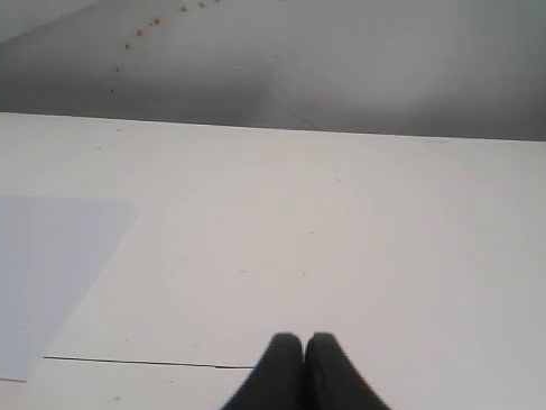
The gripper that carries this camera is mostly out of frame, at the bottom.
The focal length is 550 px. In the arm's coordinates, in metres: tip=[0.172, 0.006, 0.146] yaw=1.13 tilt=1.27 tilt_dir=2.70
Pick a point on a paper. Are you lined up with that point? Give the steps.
Paper: pixel (16, 275)
Going straight down, the gripper lands: below the image
Error right in the image ~ -0.202 m
Error up in the image ~ 0.244 m
Image right, in the arm's axes = (cos(yaw), sin(yaw)) = (cos(1.13), sin(1.13)) = (0.427, 0.904)
Image up, in the arm's axes = (-sin(yaw), cos(yaw)) = (-0.904, 0.427)
Move = error right * image right + error up * image up = -0.202 * (0.427, 0.904) + 0.244 * (-0.904, 0.427) = (-0.307, -0.078) m
Target = tip + move = (0.172, 0.006) + (-0.307, -0.078) = (-0.135, -0.072) m
Distance to move = sqrt((-0.307)**2 + (-0.078)**2) = 0.317 m
Lined up (within 0.02 m)? 0.317 >= 0.02, so no
